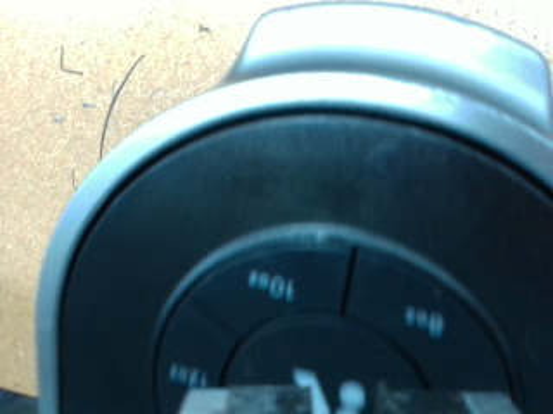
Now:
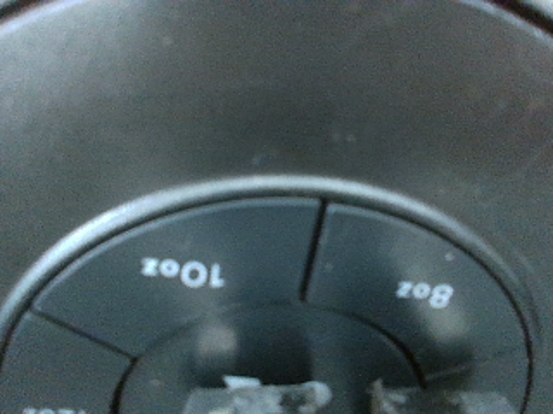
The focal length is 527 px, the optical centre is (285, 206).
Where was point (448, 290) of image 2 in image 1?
[440, 316]
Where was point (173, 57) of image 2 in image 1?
[276, 160]
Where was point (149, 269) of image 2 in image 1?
[251, 279]
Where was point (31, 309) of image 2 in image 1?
[188, 296]
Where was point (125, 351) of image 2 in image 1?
[232, 332]
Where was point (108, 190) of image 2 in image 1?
[235, 228]
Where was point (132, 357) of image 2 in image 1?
[236, 341]
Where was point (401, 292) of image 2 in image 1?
[408, 313]
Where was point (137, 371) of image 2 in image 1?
[238, 349]
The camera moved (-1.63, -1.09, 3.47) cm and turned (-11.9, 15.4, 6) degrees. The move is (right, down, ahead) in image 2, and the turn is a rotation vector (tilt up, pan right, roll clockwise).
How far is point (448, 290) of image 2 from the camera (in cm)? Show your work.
Match in image 1: (440, 316)
Lens distortion: small
Corrected for the turn = (440, 316) rotated by (11.9, -15.4, -6) degrees = (297, 194)
Parallax in x = 297 - 448 = -151 px
Pixels from centre = 297 - 285 = 12 px
Depth = (focal length * move right - pixels from centre * move ahead) / parallax = (527 * (-1.63) - 12 * 3.47) / (-151) = (-859.01 - 41.64) / (-151) = -900.65 / (-151) = 6.0 cm
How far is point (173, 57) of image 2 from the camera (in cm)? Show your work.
Match in image 1: (276, 160)
Lens distortion: small
Corrected for the turn = (276, 160) rotated by (11.9, -15.4, -6) degrees = (115, 50)
Parallax in x = 115 - 173 = -58 px
Pixels from centre = 115 - 285 = -170 px
Depth = (focal length * move right - pixels from centre * move ahead) / parallax = (527 * (-1.63) - (-170) * 3.47) / (-58) = (-859.01 - (-589.9)) / (-58) = -269.11 / (-58) = 4.6 cm
